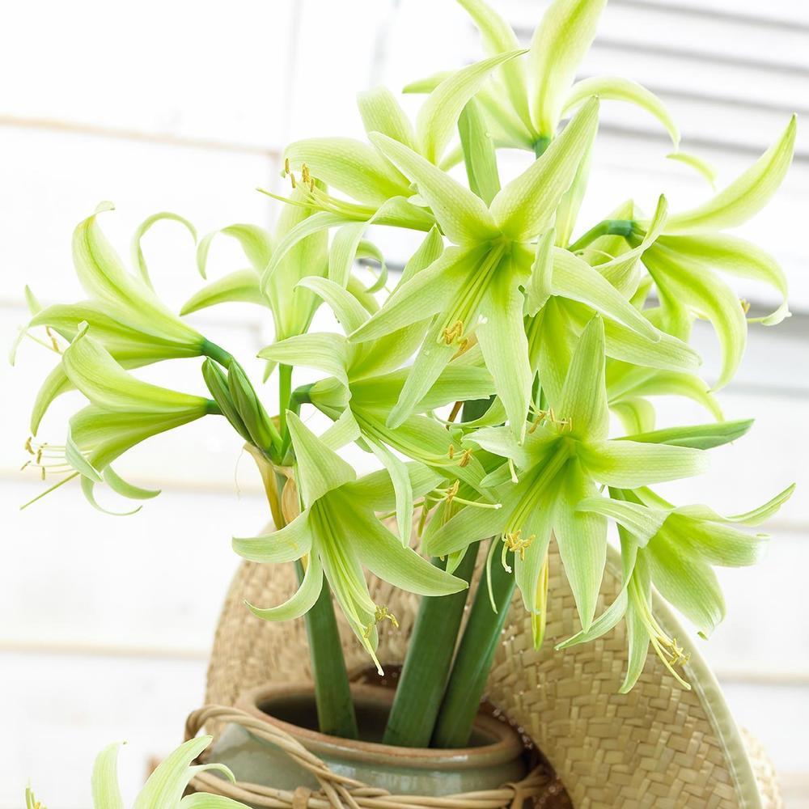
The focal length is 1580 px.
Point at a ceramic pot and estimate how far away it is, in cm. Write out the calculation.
Location: (368, 751)
Opposite edges: (222, 731), (523, 765)
Size in the image = √((523 − 222)² + (765 − 731)²) = 303 px
Actual size ≈ 14.3 cm
Distance = focal length × actual size ÷ size in the image = 1580 × 14.3 ÷ 303 = 74.6 cm
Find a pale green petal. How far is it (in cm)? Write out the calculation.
Location: (581, 542)
Opposite edges: (573, 463), (589, 628)
Size in the image = √((589 − 573)² + (628 − 463)²) = 166 px
Actual size ≈ 6.7 cm
Distance = focal length × actual size ÷ size in the image = 1580 × 6.7 ÷ 166 = 63.8 cm
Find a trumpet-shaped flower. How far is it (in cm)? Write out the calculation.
Location: (562, 482)
Opposite edges: (504, 562), (601, 322)
Size in the image = √((601 − 504)² + (562 − 322)²) = 259 px
Actual size ≈ 10.5 cm
Distance = focal length × actual size ÷ size in the image = 1580 × 10.5 ÷ 259 = 64.1 cm
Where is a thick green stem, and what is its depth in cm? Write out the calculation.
Location: (428, 663)
Opposite edges: (402, 746), (473, 544)
Size in the image = √((473 − 402)² + (746 − 544)²) = 214 px
Actual size ≈ 10.1 cm
Distance = focal length × actual size ÷ size in the image = 1580 × 10.1 ÷ 214 = 74.6 cm
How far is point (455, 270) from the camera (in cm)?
62.6
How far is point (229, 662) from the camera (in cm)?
92.7
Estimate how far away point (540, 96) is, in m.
0.715
